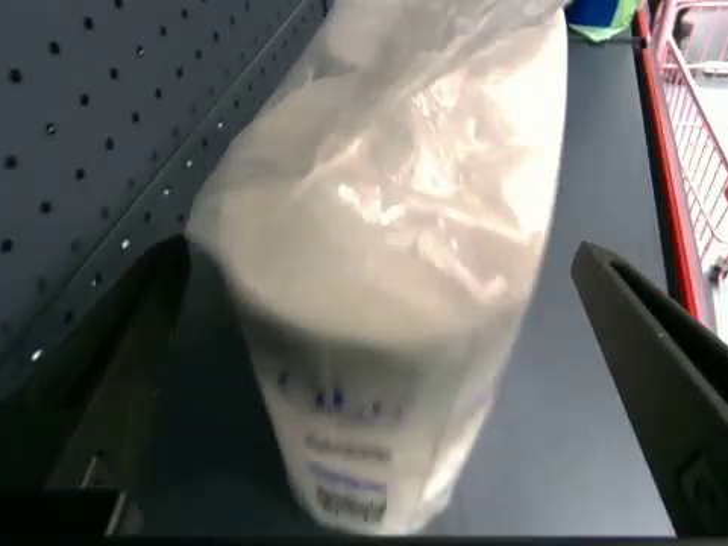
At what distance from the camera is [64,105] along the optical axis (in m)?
0.248

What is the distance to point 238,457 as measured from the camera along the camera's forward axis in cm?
24.1

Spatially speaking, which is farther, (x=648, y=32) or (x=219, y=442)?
(x=648, y=32)

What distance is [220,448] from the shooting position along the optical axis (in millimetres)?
245

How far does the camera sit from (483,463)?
0.215m

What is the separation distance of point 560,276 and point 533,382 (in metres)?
0.068

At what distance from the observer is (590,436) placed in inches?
8.47

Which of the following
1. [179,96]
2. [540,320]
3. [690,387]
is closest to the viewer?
[690,387]

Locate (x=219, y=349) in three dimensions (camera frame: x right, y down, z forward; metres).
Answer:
(-0.082, 0.043, 0.282)

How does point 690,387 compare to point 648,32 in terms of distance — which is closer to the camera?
point 690,387

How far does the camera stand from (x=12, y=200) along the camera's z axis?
22.7cm

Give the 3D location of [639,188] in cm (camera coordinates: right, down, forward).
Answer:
(16.9, -5.2, 31.3)

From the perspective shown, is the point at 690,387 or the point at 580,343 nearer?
the point at 690,387

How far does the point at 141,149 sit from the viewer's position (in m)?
0.296

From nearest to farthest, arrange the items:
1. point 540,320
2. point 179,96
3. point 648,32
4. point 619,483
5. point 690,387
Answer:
point 690,387 < point 619,483 < point 540,320 < point 179,96 < point 648,32

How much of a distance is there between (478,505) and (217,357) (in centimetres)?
15.6

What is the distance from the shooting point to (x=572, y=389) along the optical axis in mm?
230

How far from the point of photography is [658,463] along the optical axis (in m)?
0.097

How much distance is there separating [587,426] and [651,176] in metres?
0.186

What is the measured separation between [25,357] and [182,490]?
0.099 metres

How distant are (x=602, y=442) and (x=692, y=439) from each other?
0.138 m

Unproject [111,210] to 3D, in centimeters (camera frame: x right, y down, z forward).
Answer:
(-14.1, -3.5, 27.9)

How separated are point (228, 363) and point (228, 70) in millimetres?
222
